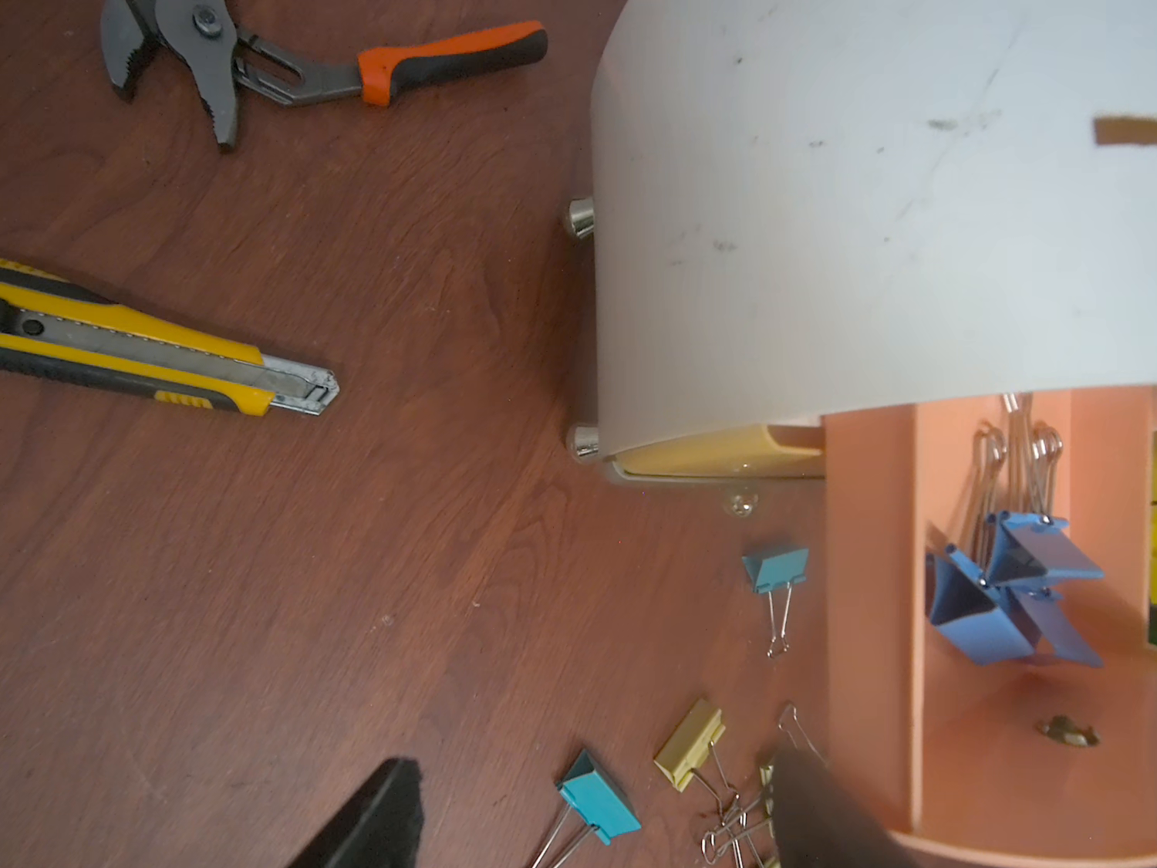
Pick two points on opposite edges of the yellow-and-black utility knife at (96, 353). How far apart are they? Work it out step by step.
Real size ≈ 3.2 cm
Edges: (89, 386), (108, 299)
Apparent size = √((108 - 89)² + (386 - 299)²) = 89 px
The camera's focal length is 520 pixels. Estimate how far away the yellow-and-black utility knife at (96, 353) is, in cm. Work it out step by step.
Depth = focal length × real size / apparent size = 520 × 3.2 / 89 = 18.7 cm
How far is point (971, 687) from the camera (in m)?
0.197
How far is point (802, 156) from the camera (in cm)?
14.4
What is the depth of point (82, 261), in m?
0.207
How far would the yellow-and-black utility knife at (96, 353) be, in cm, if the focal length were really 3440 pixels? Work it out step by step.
Depth = focal length × real size / apparent size = 3440 × 3.2 / 89 = 123.7 cm
